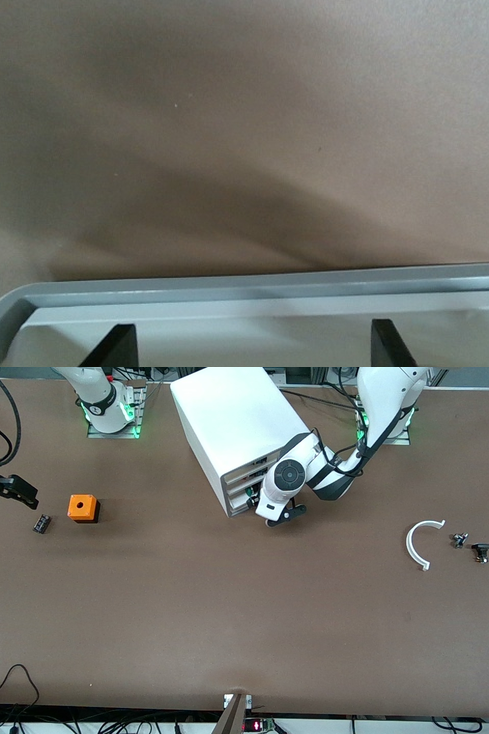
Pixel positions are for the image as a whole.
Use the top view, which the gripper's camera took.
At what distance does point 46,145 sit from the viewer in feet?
0.670

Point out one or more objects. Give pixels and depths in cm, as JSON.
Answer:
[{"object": "drawer", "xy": [269, 283], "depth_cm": 20.6}]

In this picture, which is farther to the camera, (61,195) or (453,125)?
(61,195)

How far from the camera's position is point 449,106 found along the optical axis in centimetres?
16.6

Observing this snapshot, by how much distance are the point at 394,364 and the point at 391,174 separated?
0.094 metres

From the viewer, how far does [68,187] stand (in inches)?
8.41

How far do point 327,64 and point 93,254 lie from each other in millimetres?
162

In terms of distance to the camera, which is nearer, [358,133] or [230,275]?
[358,133]

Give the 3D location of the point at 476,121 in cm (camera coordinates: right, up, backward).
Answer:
(10.2, 2.7, -16.7)

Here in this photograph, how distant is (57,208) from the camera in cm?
22.1

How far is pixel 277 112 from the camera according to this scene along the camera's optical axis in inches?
7.06

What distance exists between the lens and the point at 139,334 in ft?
0.707

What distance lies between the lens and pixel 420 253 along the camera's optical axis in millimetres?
202

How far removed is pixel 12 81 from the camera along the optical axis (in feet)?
0.627

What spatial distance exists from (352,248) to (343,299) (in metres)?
0.027

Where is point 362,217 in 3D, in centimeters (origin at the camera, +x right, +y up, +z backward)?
(5.9, -1.7, -19.7)

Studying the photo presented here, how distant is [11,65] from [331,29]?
14.2cm

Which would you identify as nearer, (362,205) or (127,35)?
(127,35)
